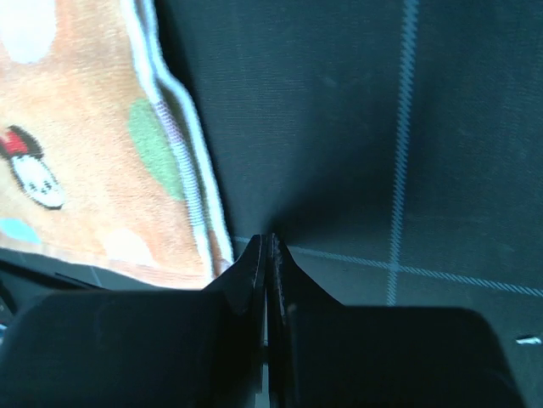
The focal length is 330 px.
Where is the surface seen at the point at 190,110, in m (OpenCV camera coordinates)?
(-0.033, -0.037, 0.133)

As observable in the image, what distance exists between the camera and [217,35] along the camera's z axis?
0.383 feet

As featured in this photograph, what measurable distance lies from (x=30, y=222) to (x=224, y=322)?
0.260 meters

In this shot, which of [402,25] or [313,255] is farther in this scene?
[313,255]

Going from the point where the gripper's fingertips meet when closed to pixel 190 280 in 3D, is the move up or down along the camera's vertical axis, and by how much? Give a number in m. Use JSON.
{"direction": "down", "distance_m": 0.027}

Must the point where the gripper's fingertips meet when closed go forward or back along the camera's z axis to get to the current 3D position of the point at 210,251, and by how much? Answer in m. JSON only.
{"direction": "forward", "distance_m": 0.023}

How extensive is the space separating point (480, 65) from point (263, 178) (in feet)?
0.270

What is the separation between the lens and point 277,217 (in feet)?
0.474

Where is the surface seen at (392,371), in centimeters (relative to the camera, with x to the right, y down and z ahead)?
(1.1, 1.5, 3.0)

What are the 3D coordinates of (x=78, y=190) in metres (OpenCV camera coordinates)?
(-0.115, -0.008, 0.195)

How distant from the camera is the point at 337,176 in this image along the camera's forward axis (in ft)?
0.402

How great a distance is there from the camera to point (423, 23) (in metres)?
0.089

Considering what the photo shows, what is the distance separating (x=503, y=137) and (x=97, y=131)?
16.7 cm

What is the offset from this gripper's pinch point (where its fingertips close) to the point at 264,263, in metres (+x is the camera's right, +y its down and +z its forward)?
(0.000, 0.001, -0.042)

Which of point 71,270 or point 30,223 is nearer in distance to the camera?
point 30,223

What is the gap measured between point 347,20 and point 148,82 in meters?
0.081

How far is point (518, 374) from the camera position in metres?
0.129

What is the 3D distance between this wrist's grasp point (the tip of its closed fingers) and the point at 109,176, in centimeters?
9.4

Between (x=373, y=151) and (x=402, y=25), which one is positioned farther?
(x=373, y=151)

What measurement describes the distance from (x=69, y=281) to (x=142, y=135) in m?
0.202

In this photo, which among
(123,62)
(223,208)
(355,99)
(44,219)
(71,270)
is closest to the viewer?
(355,99)

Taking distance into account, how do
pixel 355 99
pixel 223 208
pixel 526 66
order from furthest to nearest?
1. pixel 223 208
2. pixel 355 99
3. pixel 526 66

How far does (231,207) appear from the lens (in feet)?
0.506

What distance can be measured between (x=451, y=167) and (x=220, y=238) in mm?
106

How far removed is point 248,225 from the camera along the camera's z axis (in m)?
0.155

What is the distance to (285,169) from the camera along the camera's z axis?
0.131 meters

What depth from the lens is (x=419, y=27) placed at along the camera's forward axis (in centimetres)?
9.0
